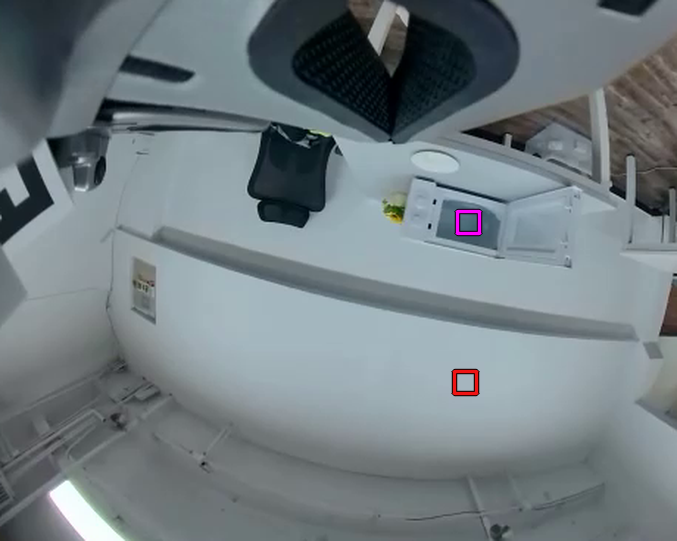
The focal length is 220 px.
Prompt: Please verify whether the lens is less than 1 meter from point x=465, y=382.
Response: No

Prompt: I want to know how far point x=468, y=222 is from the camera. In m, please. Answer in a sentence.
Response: It's roughly 1.02 meters from the lens.

